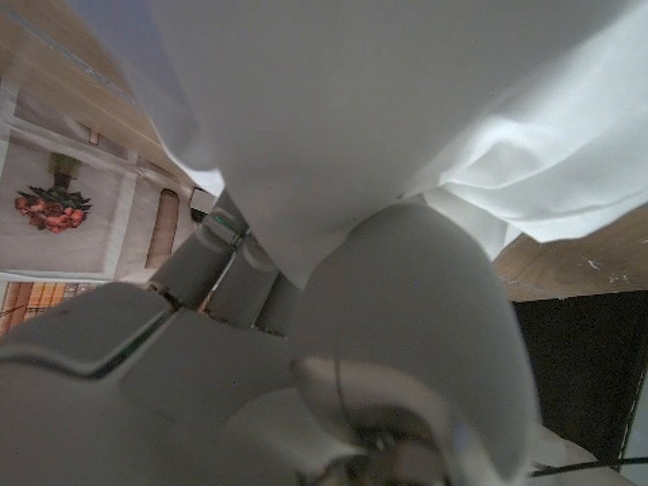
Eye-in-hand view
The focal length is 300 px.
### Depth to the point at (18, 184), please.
40.2 centimeters

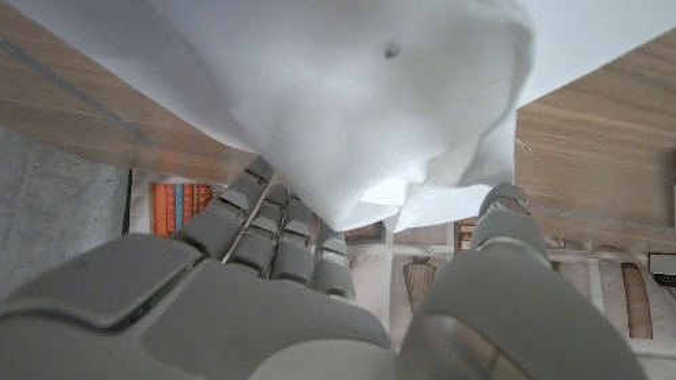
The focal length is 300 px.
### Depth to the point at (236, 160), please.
41.7 centimeters

